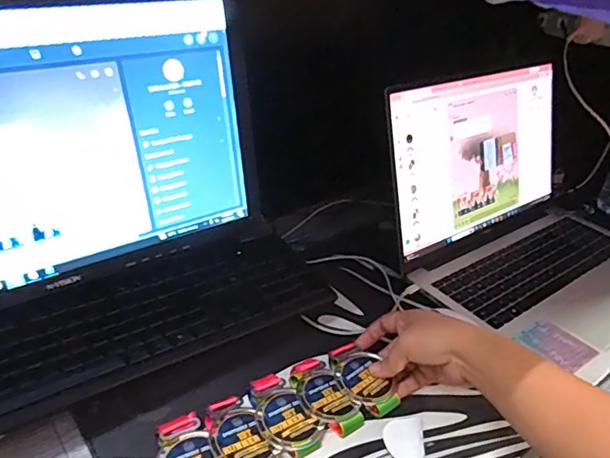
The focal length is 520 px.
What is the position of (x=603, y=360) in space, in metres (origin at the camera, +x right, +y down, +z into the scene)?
(0.322, 0.142, 0.536)

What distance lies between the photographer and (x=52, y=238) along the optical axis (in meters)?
0.494

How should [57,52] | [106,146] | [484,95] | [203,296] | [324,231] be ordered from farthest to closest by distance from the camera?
[324,231] → [484,95] → [203,296] → [106,146] → [57,52]

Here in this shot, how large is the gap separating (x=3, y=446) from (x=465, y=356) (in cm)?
40.8

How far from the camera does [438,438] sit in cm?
46.2

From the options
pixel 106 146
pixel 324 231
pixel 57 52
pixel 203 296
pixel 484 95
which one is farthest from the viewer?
pixel 324 231

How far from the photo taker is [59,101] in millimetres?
464

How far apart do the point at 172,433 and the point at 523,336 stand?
15.04 inches

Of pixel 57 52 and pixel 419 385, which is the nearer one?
pixel 57 52

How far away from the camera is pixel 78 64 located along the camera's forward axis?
463 mm

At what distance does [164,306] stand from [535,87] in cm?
61.2

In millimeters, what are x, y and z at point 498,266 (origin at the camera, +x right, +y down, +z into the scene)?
(262, 51, 682)

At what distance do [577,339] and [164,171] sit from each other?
0.485 metres

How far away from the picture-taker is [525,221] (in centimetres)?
79.8

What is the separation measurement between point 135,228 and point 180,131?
0.109 meters

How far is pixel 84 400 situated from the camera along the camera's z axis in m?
0.486

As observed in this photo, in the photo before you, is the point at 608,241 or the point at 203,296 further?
the point at 608,241

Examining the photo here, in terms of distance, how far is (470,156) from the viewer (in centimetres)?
70.5

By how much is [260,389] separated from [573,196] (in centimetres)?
67.3

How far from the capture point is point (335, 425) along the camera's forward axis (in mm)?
467

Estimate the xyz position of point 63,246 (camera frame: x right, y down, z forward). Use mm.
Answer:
(-228, 17, 502)

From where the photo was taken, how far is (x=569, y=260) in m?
0.697

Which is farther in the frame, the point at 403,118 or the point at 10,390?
the point at 403,118
